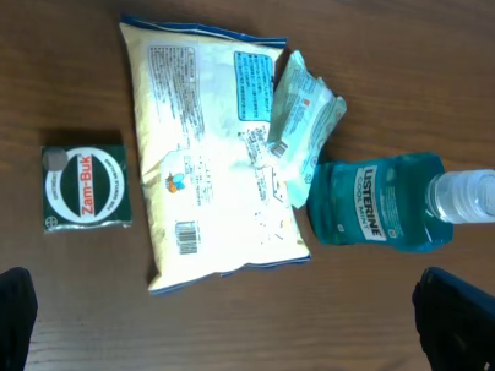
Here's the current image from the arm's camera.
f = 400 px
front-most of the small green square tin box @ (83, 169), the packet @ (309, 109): the small green square tin box
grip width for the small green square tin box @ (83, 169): 6 centimetres
